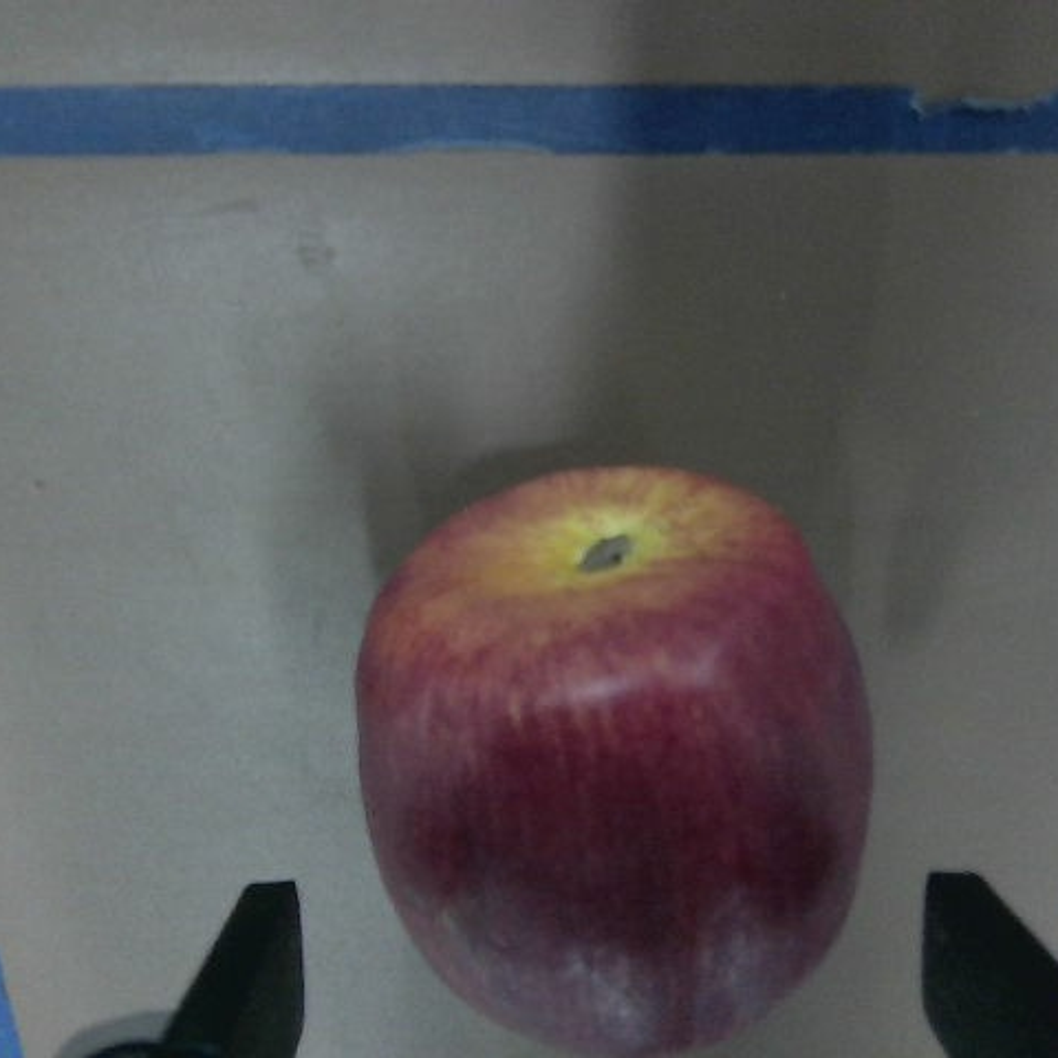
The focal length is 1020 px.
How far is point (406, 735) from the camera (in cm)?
13.1
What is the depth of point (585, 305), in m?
0.17
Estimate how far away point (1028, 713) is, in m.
0.20
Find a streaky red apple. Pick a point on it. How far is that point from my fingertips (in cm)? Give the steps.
Where the fingertips would meet: at (605, 899), depth ≈ 16.0 cm
Streaky red apple: at (616, 743), depth ≈ 11.9 cm
Ahead = object depth − fingertip depth = 11.9 − 16.0 = -4.1 cm
Right of the fingertips ≈ -0.2 cm
Down from the fingertips ≈ -3.3 cm
Total distance = √(ahead² + right² + down²) = √((-4.1)² + (-0.2)² + (-3.3)²) = 5.3 cm
